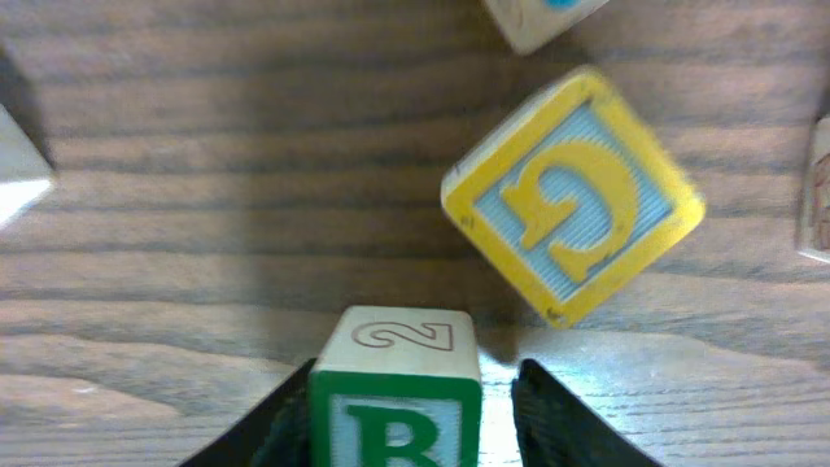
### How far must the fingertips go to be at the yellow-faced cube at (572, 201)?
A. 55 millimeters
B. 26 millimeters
A.

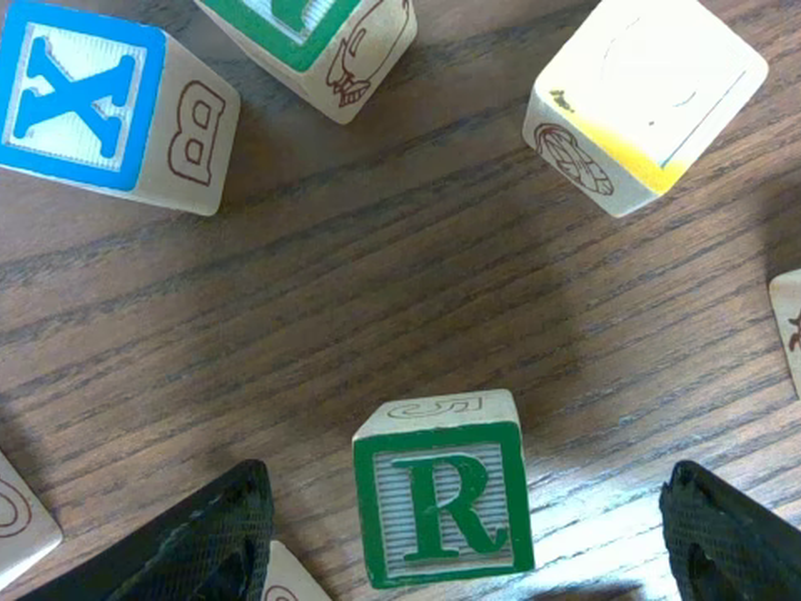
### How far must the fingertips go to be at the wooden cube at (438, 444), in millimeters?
10 millimeters

